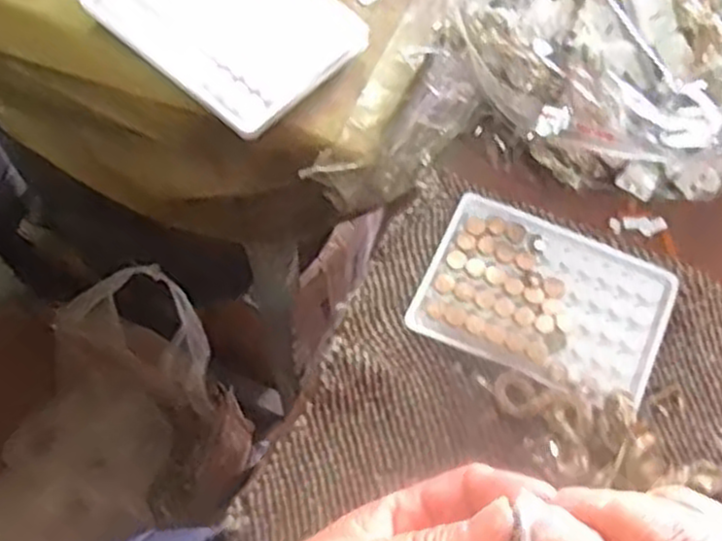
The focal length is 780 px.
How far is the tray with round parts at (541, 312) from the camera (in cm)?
42.1
